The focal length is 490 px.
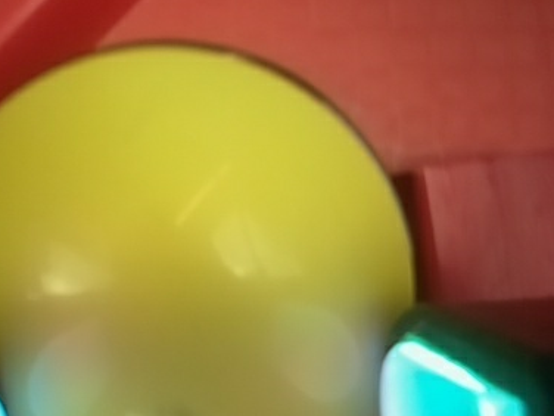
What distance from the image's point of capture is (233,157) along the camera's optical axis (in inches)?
2.68

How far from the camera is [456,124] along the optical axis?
0.11 meters

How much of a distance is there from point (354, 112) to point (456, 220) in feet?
0.10

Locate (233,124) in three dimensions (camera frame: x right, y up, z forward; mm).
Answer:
(-6, 12, 69)

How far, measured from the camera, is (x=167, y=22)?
0.10 metres

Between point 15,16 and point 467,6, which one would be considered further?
point 467,6

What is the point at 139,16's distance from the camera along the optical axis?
0.333 ft

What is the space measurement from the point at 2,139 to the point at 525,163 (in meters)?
0.09

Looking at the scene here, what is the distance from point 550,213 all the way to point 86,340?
8.3 cm

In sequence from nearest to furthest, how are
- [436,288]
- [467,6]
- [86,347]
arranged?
[86,347]
[436,288]
[467,6]

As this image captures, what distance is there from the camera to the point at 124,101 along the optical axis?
0.219 ft

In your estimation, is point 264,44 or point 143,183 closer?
point 143,183

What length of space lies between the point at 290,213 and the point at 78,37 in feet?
0.20

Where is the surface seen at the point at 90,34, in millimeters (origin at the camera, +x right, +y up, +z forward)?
(-39, 37, 98)

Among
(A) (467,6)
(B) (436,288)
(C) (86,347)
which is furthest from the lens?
(A) (467,6)

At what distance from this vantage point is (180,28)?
0.10 m

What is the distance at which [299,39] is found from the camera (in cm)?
10.6

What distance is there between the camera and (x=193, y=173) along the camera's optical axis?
0.219 feet

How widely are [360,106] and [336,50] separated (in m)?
0.01

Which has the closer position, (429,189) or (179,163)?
(179,163)

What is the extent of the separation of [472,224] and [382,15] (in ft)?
0.16

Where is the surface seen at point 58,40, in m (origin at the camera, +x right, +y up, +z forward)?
(-0.044, 0.034, 0.092)

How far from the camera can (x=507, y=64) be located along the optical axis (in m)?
0.11
